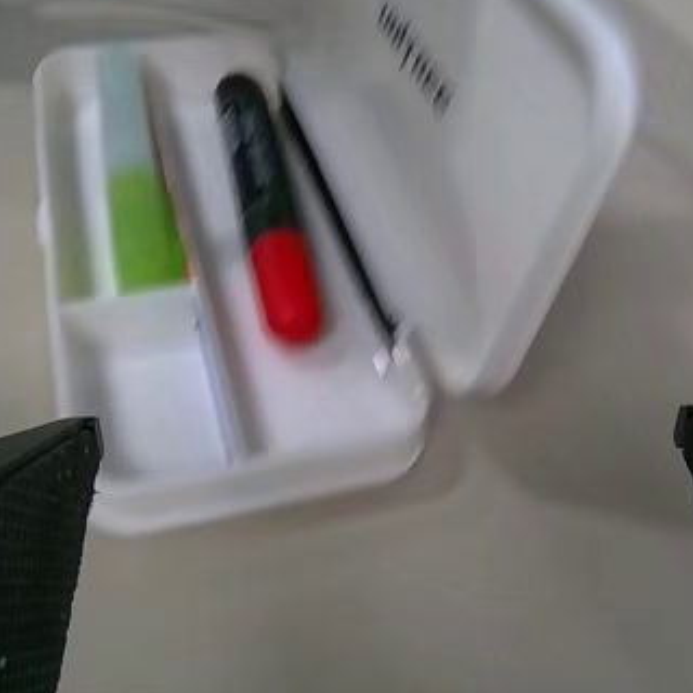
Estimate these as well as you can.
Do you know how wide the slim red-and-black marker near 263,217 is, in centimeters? Just about 1.7 centimeters.
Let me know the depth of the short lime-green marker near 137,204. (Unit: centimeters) Its depth is about 24.8 centimeters.
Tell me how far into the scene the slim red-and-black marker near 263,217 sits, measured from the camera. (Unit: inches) 9.8 inches.
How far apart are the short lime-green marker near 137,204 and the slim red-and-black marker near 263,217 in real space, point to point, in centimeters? Roughly 3.7 centimeters in a straight line.
